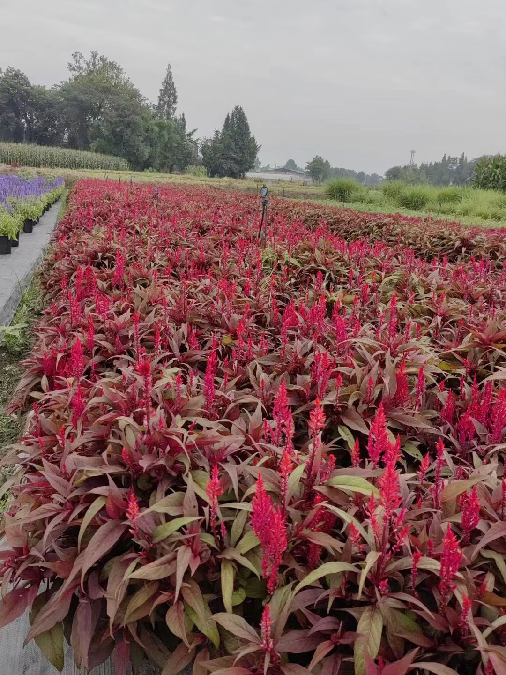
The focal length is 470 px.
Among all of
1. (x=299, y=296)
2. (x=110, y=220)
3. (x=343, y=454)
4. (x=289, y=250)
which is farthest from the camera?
(x=110, y=220)

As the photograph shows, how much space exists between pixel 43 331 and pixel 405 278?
8.37 feet

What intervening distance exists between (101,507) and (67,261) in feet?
10.0

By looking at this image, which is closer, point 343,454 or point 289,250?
point 343,454

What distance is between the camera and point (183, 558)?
37.9 inches

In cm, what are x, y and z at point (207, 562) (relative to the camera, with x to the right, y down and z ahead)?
(-10, 51, 107)

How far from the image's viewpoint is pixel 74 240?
445 cm

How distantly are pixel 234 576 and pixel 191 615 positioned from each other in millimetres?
114

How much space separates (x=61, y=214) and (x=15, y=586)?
439 inches

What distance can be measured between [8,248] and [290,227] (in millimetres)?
4098

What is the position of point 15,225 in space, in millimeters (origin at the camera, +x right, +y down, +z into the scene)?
(-3575, -1683, 7121)

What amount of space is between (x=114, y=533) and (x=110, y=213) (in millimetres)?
5758

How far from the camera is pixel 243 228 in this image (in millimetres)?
5543

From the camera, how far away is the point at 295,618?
1.08 metres

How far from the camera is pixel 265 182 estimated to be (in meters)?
35.7

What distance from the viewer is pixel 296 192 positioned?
67.9 ft

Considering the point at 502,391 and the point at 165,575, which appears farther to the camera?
the point at 502,391

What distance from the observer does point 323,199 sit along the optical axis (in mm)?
16719

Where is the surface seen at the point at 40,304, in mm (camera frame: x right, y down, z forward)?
(-2105, -327, 4684)

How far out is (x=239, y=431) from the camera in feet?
4.76

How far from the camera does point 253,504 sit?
0.85m

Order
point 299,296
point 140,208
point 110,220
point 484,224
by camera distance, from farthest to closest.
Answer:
point 484,224 → point 140,208 → point 110,220 → point 299,296
